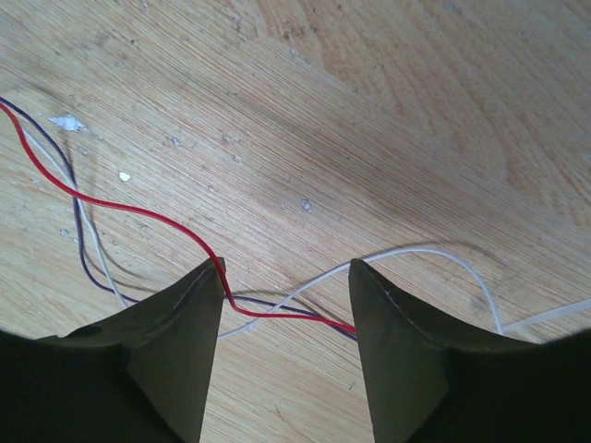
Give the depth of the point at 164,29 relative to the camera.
14.9 centimeters

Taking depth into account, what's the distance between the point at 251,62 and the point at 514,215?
13.5 centimeters

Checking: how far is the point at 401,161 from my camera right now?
16.0 centimeters

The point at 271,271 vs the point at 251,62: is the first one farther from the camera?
yep

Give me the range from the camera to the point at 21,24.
15.5 centimeters

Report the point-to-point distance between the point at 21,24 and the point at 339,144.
14.7 centimeters

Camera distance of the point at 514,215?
16.4 centimeters

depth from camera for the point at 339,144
16.0 centimeters

